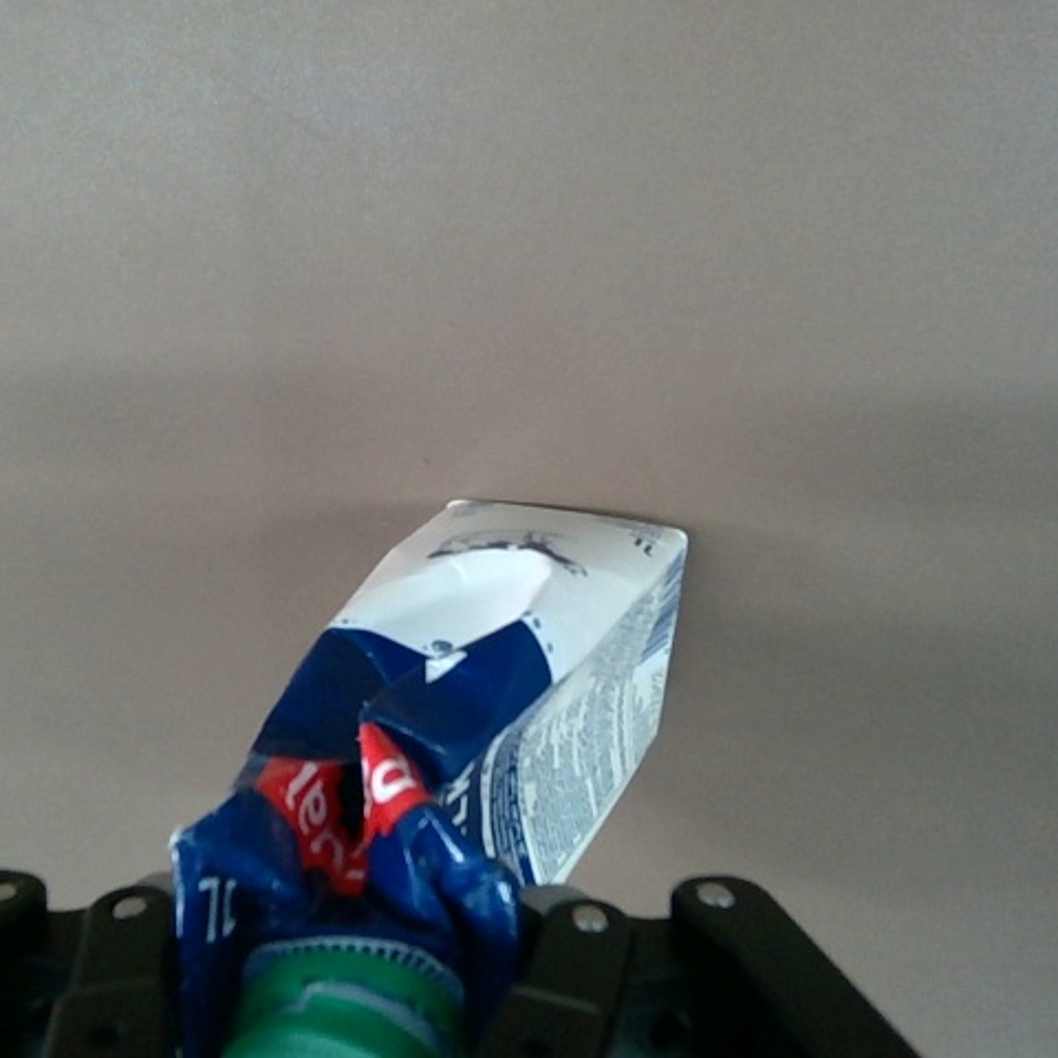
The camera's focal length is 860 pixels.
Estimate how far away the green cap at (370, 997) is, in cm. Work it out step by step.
True size ~ 2.4 cm
Edges: (241, 997), (459, 997)
Size in pixels = 459 - 241 = 218 px
Distance from the camera = focal length * true size / size in pixels = 860 * 2.4 / 218 = 9.5 cm
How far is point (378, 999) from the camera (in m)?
0.098
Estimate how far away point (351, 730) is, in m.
0.136
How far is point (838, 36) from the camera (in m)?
0.211
